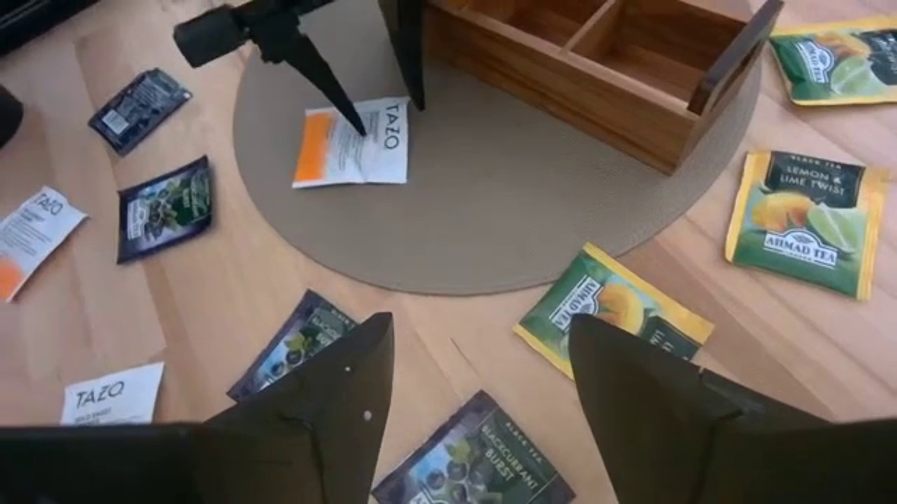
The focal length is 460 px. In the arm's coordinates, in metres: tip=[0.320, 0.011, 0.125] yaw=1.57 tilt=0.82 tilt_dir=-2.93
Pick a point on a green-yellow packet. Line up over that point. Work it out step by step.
Green-yellow packet: at (836, 56)
Where the gripper would land: (525, 405)
Error right in the image ≈ 0.198 m
Error up in the image ≈ 0.193 m
Image right, in the arm's axes = (cos(yaw), sin(yaw)) = (cos(1.57), sin(1.57)) = (0.001, 1.000)
Image up, in the arm's axes = (-sin(yaw), cos(yaw)) = (-1.000, 0.001)
Move = error right × image right + error up × image up = 0.198 × (0.001, 1.000) + 0.193 × (-1.000, 0.001) = (-0.193, 0.198) m
Target = tip + move = (0.320, 0.011) + (-0.193, 0.198) = (0.127, 0.209) m
Distance to move = √((-0.193)² + 0.198²) = 0.277 m
Already lined up (within 0.02 m)? 0.277 ≥ 0.02, so no
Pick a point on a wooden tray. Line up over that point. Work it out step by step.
Wooden tray: at (611, 86)
Where the gripper would land: (525, 405)
Error right in the image ≈ 0.060 m
Error up in the image ≈ 0.155 m
Image right, in the arm's axes = (cos(yaw), sin(yaw)) = (cos(1.57), sin(1.57)) = (0.001, 1.000)
Image up, in the arm's axes = (-sin(yaw), cos(yaw)) = (-1.000, 0.001)
Move = error right × image right + error up × image up = 0.060 × (0.001, 1.000) + 0.155 × (-1.000, 0.001) = (-0.155, 0.060) m
Target = tip + move = (0.320, 0.011) + (-0.155, 0.060) = (0.165, 0.071) m
Distance to move = √((-0.155)² + 0.060²) = 0.166 m
Already lined up (within 0.02 m)? 0.166 ≥ 0.02, so no
